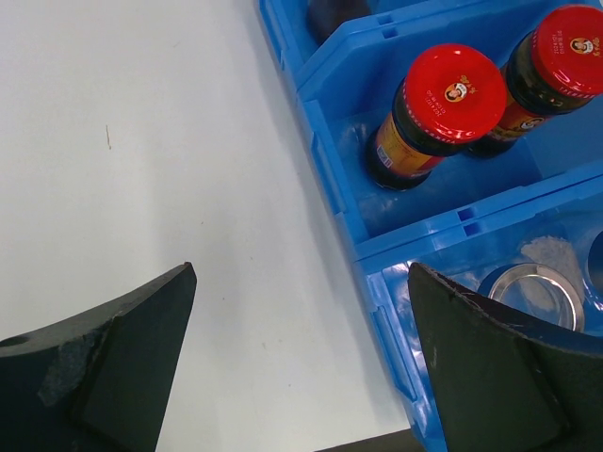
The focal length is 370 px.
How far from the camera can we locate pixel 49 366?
2.82 inches

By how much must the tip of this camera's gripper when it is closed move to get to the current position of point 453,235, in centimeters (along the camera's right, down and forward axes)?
(10.0, -1.3, 9.4)

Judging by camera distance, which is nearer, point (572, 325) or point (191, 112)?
point (572, 325)

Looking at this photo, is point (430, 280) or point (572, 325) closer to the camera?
point (430, 280)

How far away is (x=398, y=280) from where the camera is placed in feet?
1.120

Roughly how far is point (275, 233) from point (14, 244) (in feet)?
0.758

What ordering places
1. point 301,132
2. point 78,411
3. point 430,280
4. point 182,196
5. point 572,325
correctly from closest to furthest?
point 78,411 < point 430,280 < point 572,325 < point 182,196 < point 301,132

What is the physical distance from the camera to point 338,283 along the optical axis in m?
0.342

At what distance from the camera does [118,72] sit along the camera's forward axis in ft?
1.184

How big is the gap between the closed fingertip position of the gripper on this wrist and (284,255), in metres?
0.194

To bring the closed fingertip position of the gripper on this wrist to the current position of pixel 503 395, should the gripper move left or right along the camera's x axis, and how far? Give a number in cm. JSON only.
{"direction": "right", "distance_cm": 4.1}

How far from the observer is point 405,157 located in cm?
28.3

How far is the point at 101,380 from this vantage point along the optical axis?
0.088 metres

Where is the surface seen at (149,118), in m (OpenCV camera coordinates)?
(-0.151, -0.108, 0.355)

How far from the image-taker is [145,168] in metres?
0.346

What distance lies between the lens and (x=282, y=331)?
1.081ft

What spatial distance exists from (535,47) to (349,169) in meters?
0.172

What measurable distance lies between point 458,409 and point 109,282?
31.2cm

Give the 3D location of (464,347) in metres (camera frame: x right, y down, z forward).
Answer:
(0.040, 0.029, 0.091)

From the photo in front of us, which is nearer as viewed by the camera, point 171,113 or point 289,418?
point 289,418

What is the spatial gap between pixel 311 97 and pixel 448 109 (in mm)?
120

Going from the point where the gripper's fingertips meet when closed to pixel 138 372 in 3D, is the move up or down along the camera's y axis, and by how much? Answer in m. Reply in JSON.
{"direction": "down", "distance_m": 0.024}

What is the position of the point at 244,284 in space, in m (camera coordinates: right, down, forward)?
(-0.055, 0.051, 0.334)

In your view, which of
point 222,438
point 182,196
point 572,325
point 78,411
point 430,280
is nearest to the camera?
point 78,411

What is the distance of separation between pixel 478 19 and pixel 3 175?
42.7 cm

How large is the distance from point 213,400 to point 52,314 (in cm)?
15.8

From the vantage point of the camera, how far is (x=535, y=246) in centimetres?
35.3
